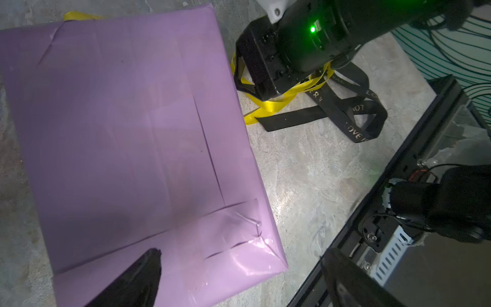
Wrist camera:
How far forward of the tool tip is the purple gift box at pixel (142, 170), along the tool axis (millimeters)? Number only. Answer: 52
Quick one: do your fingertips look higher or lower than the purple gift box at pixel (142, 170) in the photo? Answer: lower
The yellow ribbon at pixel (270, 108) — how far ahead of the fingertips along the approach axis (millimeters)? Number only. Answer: 230
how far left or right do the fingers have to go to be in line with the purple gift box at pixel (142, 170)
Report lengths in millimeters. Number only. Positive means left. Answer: 77
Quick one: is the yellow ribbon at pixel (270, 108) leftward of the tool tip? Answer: no
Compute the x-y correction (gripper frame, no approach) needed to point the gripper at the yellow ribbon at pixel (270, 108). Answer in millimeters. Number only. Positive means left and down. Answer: [-47, -26]
